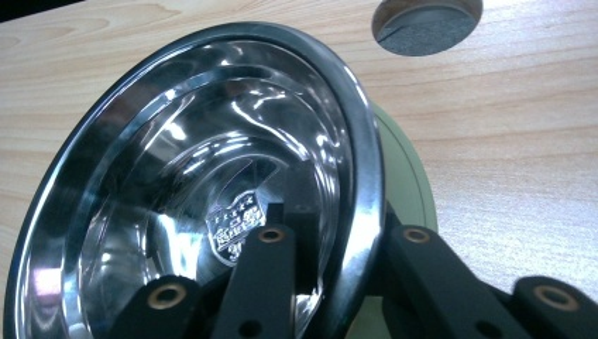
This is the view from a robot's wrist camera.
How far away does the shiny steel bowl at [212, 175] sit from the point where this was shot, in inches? Roughly 5.4 inches.
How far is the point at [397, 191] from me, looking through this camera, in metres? Roughly 0.117 metres.
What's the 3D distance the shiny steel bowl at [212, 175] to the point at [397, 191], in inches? Roughly 3.1 inches.
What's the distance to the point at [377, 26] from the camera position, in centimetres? Roughly 16.2 centimetres.
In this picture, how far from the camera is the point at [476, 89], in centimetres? Roughly 12.5 centimetres.
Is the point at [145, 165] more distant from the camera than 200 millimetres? Nope.
